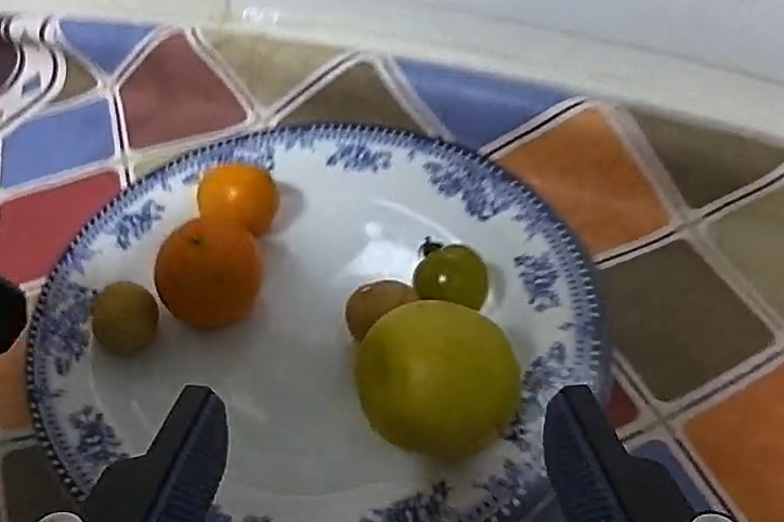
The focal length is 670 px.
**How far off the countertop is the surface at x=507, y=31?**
2.2 inches

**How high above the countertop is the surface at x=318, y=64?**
1.4 inches

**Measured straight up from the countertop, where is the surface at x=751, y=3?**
3.8 inches

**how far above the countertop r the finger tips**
3.5 inches

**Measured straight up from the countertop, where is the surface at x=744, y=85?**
2.2 inches

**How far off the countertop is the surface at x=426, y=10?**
2.3 inches

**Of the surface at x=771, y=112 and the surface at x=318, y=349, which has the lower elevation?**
the surface at x=318, y=349

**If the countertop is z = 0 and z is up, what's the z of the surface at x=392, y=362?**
1.6 inches

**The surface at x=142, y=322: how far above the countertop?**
0.8 inches

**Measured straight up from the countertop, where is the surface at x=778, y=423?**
0.0 inches

